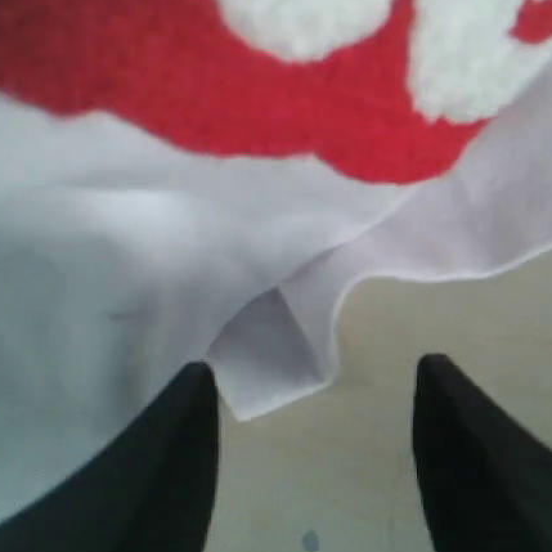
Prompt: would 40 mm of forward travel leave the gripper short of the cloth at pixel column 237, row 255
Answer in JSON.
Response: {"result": false}

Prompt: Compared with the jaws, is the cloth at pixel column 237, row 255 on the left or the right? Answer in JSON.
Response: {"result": "left"}

